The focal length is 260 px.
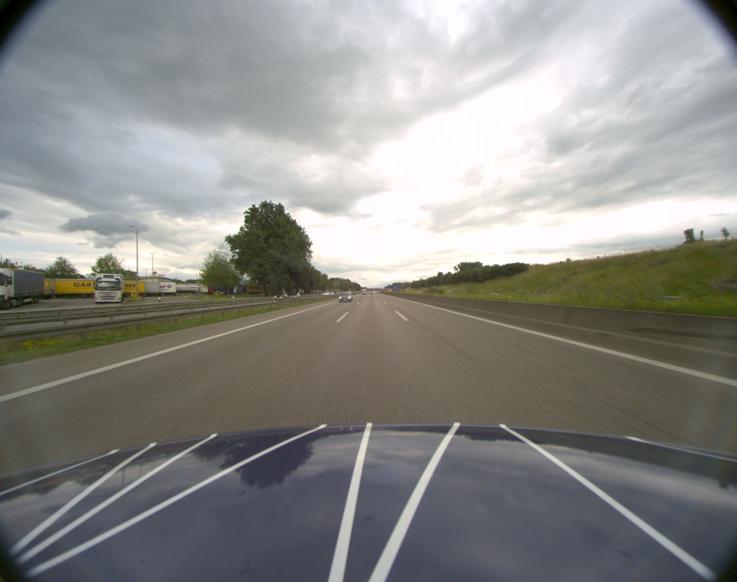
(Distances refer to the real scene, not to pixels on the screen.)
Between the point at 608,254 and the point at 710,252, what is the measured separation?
1815 centimetres

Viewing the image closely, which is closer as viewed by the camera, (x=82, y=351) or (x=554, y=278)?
(x=82, y=351)

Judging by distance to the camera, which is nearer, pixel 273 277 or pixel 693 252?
pixel 693 252

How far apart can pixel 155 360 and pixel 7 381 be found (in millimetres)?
2336

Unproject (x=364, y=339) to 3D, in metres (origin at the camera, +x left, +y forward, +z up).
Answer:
(0.18, 8.75, -1.55)

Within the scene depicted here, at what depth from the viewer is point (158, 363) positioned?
253 inches

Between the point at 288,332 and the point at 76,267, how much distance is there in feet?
320

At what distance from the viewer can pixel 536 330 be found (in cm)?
946

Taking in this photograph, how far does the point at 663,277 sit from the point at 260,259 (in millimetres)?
68819

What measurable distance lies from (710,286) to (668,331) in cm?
3818

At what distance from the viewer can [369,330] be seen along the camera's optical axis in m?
10.8

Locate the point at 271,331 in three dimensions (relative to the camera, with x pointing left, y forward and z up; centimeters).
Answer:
(421, 1112, -163)

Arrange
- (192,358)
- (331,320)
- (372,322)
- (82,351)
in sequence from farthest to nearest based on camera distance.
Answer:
(331,320)
(372,322)
(82,351)
(192,358)

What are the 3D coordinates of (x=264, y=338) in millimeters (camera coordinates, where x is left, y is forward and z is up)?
(3846, 9484, -1633)

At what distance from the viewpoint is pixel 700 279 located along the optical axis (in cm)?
3045

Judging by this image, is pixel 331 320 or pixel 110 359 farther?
pixel 331 320

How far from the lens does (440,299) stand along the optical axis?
926 inches

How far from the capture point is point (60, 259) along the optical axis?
68510 millimetres

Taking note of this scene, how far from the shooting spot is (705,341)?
4.76 meters

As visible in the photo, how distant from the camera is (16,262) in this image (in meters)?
75.4

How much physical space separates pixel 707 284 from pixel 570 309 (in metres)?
36.8

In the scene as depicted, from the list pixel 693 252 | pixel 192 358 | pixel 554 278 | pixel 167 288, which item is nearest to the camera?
pixel 192 358

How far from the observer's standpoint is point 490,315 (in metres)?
13.3
